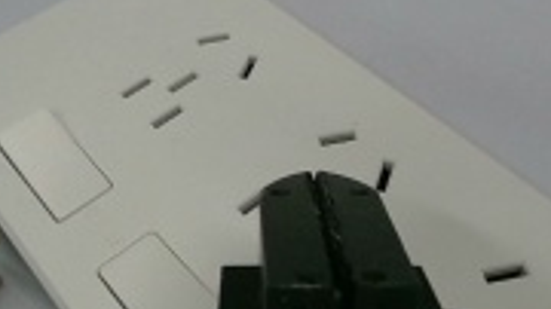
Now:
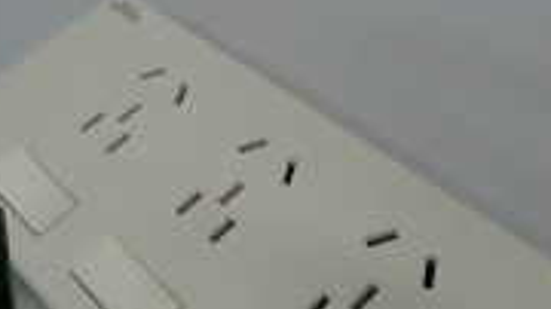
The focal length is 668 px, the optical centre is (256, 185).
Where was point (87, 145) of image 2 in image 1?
[127, 115]
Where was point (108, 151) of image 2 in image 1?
[154, 125]
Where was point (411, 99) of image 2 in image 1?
[512, 106]
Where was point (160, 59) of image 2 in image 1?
[224, 23]
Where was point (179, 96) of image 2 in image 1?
[245, 68]
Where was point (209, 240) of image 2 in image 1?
hidden
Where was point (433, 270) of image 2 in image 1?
out of view
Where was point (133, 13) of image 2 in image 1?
out of view
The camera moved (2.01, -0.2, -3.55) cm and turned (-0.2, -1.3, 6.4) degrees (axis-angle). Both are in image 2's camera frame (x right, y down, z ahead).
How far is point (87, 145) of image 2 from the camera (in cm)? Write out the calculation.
In image 1: (127, 115)
Lens distortion: small
With the camera's turn undone = (127, 115) rotated by (0.2, 1.3, -6.4) degrees = (135, 127)
Parallax in x = 135 − 87 = 48 px
Pixels from centre = 135 − 256 = -121 px
Depth = (focal length × move right − pixels from centre × move ahead) / parallax = (668 × 2.01 − (-121) × (-3.55)) / 48 = (1342.68 − 429.55) / 48 = 913.13 / 48 = 19.0 cm
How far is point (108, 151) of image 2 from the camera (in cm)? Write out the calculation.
In image 1: (154, 125)
Lens distortion: small
With the camera's turn undone = (154, 125) rotated by (0.2, 1.3, -6.4) degrees = (163, 134)
Parallax in x = 163 − 108 = 55 px
Pixels from centre = 163 − 256 = -93 px
Depth = (focal length × move right − pixels from centre × move ahead) / parallax = (668 × 2.01 − (-93) × (-3.55)) / 55 = (1342.68 − 330.15) / 55 = 1012.53 / 55 = 18.4 cm
